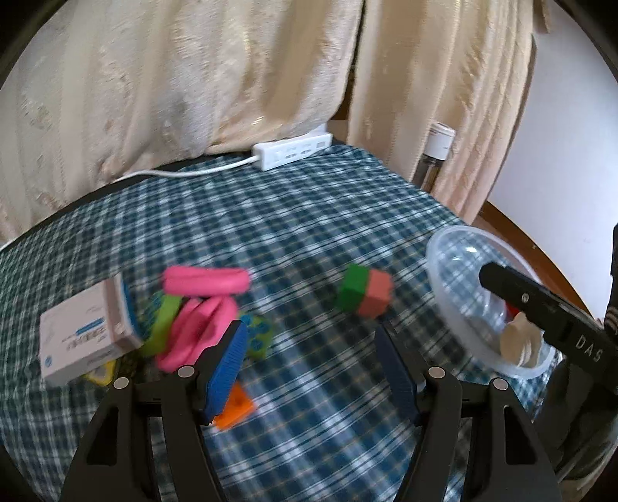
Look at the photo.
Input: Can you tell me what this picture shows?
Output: A robot gripper reaches over a table with a checked cloth, holding colourful blocks, a pink bundle, a small box, a clear plastic bowl and a white power strip, with pale curtains behind.
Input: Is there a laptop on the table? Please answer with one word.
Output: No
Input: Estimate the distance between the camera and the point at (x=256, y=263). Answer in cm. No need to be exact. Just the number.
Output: 24
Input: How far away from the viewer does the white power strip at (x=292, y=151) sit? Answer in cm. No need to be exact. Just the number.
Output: 41
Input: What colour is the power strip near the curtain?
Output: The power strip is white.
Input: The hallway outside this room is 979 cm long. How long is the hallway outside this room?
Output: The hallway is 979 cm long.
